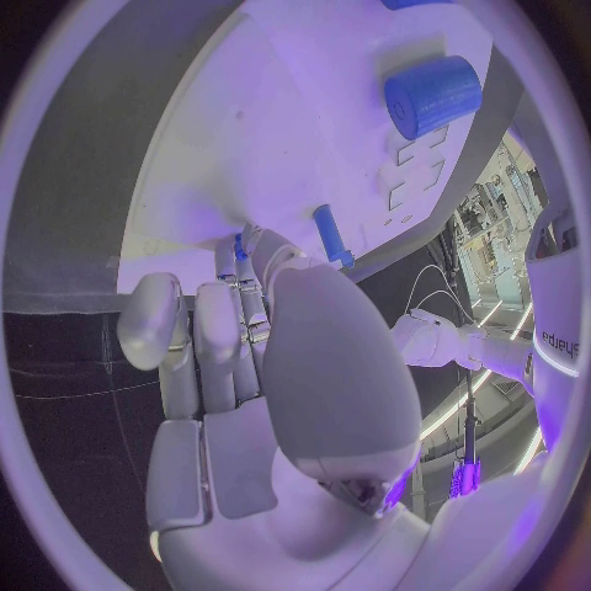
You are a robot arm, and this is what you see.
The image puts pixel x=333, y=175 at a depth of 11.8 cm.
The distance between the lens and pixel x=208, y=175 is 8.2 cm.
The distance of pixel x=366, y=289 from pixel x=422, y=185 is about 61.6 cm.
